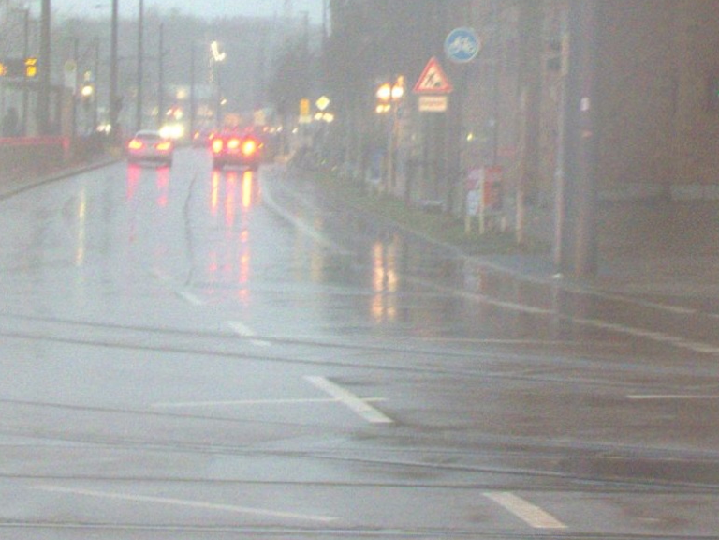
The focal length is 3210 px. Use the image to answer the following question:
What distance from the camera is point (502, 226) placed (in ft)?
189

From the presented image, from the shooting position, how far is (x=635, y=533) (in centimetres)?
1262

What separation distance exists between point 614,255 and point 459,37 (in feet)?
92.5

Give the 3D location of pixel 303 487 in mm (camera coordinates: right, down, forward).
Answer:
(-246, 955, 14255)

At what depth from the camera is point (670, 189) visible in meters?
75.3

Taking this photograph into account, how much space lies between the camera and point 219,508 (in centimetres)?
1333

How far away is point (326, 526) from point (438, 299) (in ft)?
185

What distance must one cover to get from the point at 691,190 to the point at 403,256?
30.8 ft

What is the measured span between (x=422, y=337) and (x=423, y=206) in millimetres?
3070

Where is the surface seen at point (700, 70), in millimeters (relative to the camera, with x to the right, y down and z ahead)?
(7969, -4623, 75118)

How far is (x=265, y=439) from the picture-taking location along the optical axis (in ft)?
52.8

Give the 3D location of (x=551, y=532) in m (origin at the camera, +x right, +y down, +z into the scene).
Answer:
(0.76, 1.03, 12.76)

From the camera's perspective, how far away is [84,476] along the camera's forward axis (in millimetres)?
14560

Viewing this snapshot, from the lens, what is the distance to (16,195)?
36972mm

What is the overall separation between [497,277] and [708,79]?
17331mm

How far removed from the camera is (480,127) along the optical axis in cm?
6897

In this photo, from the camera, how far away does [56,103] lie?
37.0m
